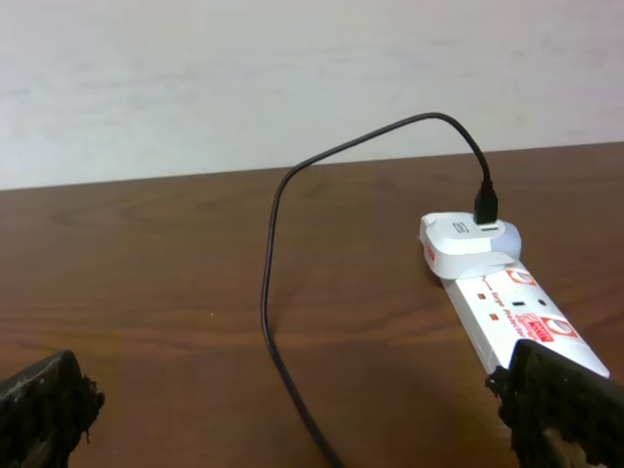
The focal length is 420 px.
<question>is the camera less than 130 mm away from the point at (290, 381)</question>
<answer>no</answer>
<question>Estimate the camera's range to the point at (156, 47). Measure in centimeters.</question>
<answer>52.2</answer>
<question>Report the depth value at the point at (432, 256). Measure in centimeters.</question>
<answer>35.6</answer>
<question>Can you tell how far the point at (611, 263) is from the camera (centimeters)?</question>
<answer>39.3</answer>
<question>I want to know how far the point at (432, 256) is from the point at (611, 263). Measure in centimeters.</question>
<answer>17.3</answer>
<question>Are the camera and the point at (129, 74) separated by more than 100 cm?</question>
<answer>no</answer>
